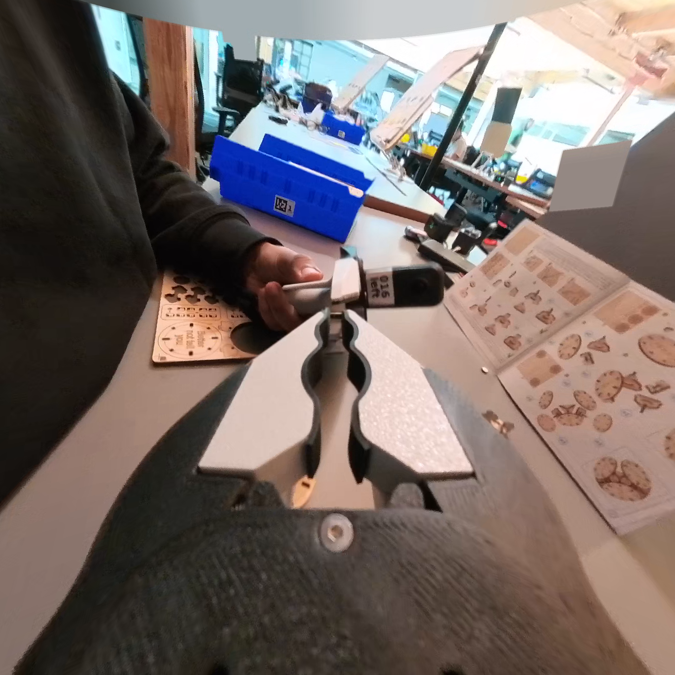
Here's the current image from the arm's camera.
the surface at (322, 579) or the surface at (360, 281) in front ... the surface at (322, 579)
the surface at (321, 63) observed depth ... 462.9 centimetres
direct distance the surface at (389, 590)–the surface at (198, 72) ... 237.5 centimetres
